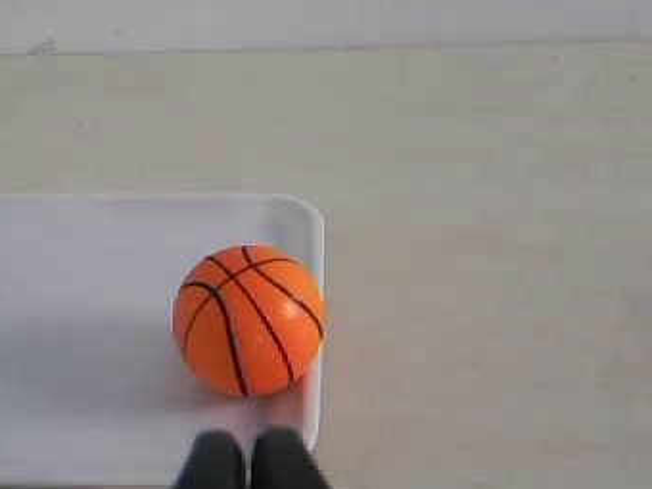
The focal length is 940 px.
Input: How far is the orange ball seen at <248, 321> located from pixel <137, 424>?
Output: 6.7 cm.
Input: closest to cam between pixel <311, 367> and pixel <566, 154>?
Output: Pixel <311, 367>.
Input: What distance is there between pixel <353, 332> and pixel <566, 154>?
Output: 18.6 cm.
